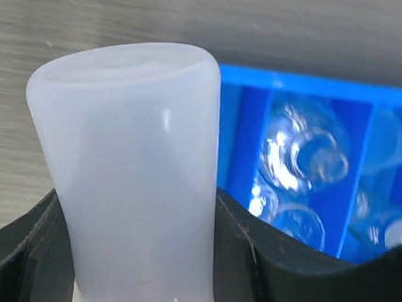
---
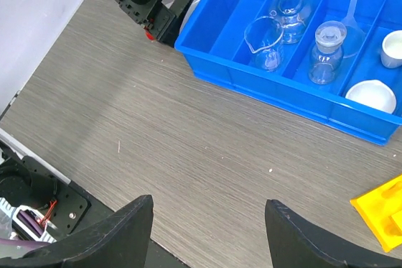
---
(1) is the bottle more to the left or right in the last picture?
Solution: right
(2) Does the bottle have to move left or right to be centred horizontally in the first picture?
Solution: left
